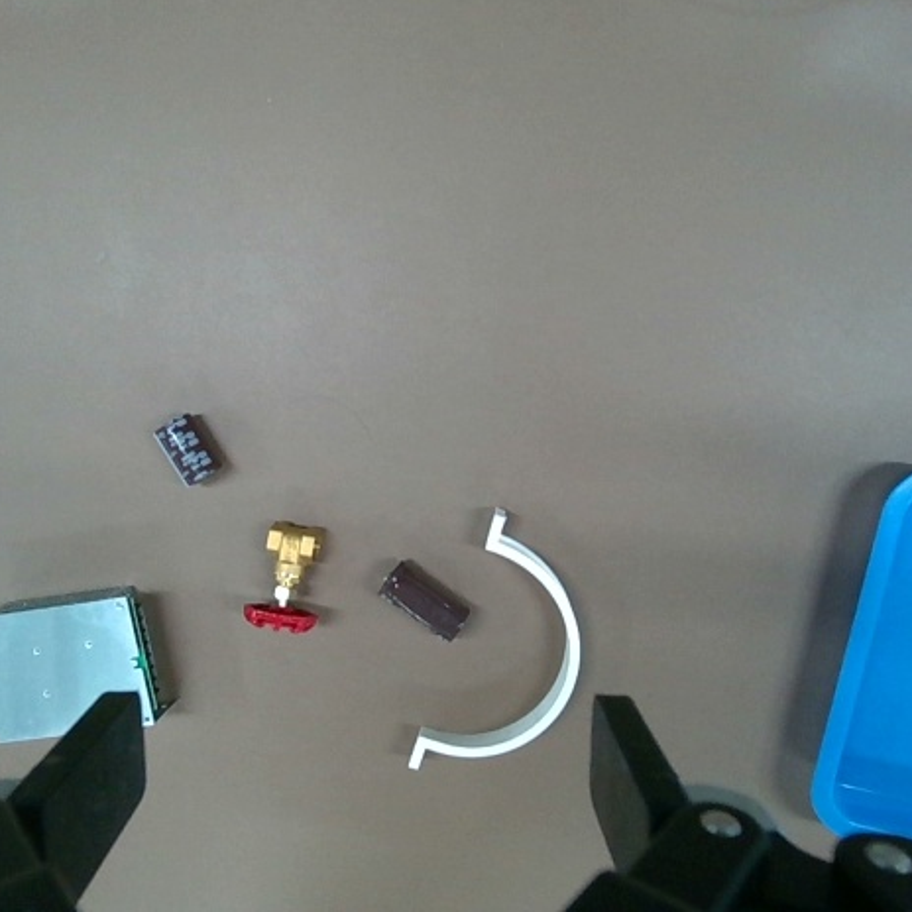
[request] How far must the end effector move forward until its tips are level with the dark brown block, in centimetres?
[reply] About 36.5 cm.
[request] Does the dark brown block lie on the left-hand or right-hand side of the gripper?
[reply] Right!
